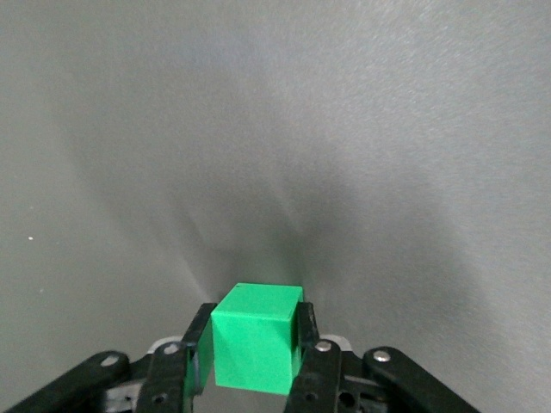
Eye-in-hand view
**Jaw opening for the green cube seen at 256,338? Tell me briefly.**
Probably around 3cm.

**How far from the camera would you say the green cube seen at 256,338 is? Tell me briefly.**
Approximately 14cm.

